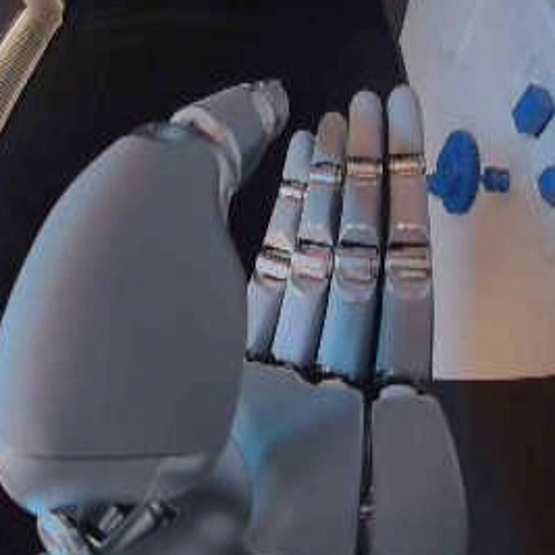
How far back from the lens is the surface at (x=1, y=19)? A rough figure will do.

73 centimeters

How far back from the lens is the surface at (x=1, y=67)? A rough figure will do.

83 centimeters

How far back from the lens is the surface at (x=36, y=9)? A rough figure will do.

89 centimeters

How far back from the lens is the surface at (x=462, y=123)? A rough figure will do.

22 centimeters

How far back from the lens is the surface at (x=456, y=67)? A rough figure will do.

21 centimeters

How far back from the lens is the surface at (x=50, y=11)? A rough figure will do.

98 centimeters

